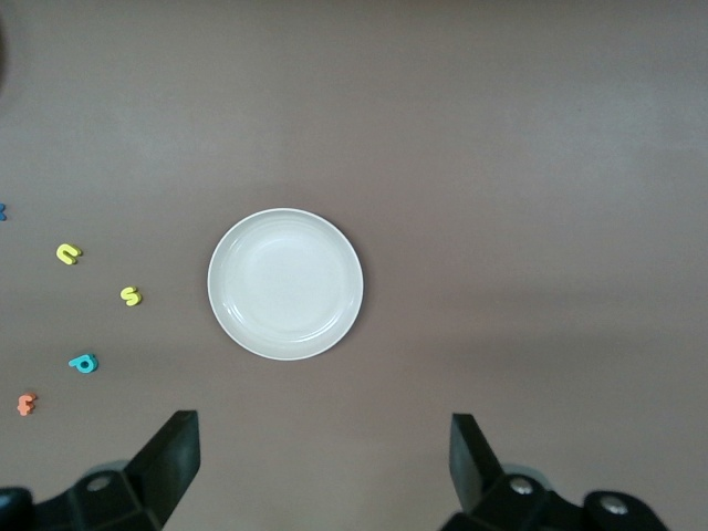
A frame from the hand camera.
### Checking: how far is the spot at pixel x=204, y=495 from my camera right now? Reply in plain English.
That's 24.5in.

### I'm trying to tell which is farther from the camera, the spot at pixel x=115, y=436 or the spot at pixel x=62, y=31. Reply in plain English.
The spot at pixel x=115, y=436, by depth.

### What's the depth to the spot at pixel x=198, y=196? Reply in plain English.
It's 21.8in away.

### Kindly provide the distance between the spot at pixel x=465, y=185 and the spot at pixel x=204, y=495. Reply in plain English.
22.6in or so.

